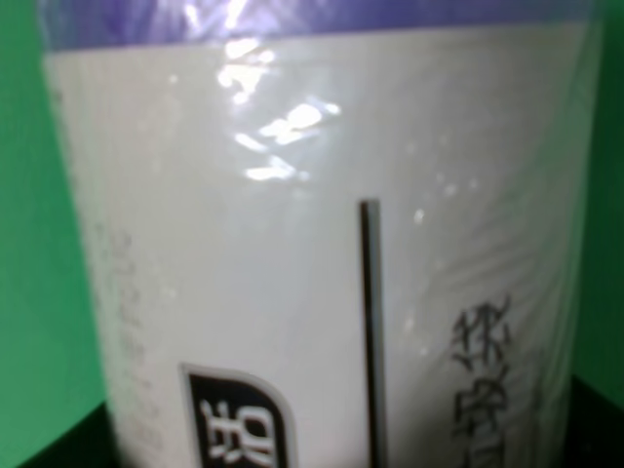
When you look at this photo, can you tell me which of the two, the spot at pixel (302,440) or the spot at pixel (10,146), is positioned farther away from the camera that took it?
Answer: The spot at pixel (10,146).
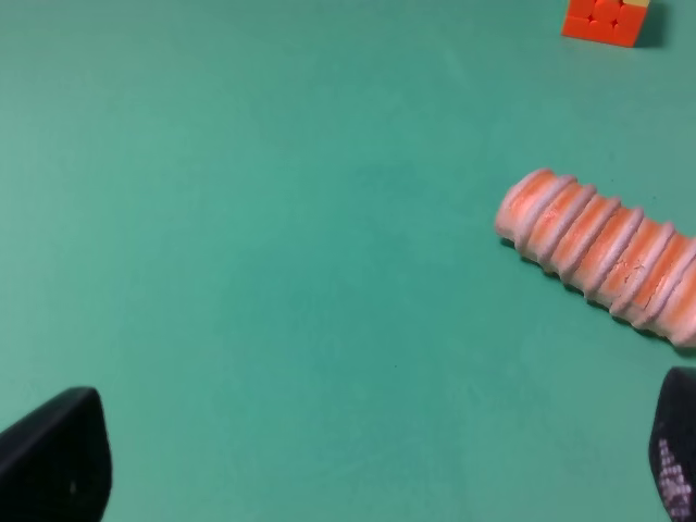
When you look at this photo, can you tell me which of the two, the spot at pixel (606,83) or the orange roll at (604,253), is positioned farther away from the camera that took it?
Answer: The spot at pixel (606,83).
